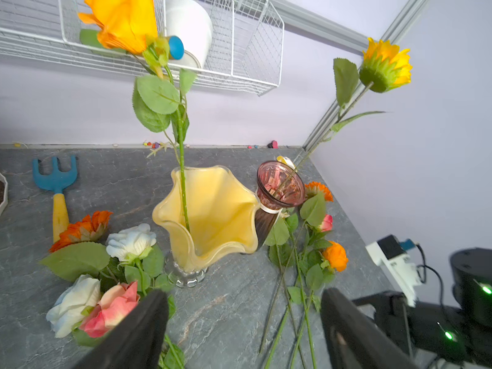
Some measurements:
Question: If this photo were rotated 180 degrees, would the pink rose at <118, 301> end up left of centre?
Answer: no

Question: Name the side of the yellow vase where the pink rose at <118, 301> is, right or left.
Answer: left

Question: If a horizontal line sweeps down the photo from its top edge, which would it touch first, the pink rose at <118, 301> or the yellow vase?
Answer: the yellow vase

